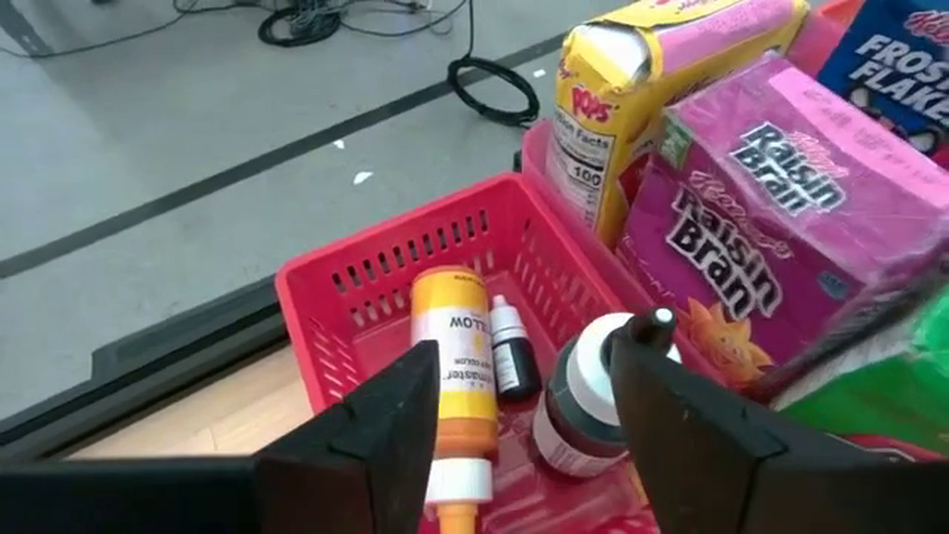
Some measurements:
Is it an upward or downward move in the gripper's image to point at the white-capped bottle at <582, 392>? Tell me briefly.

Down, toward the white-capped bottle at <582, 392>.

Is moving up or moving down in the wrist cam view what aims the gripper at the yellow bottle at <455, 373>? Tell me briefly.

Down from the camera's view.

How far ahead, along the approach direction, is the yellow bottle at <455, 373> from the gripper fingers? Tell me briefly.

6.3 centimetres ahead.

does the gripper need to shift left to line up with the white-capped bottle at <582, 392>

no

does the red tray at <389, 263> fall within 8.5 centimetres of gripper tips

no

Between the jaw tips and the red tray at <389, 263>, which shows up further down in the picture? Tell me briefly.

In the picture, the jaw tips appear further down.

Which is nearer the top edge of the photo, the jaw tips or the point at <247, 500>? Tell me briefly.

The jaw tips are nearer the top of the photo than the point at <247, 500>.

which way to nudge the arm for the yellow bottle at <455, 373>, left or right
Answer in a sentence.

I'm going with left.

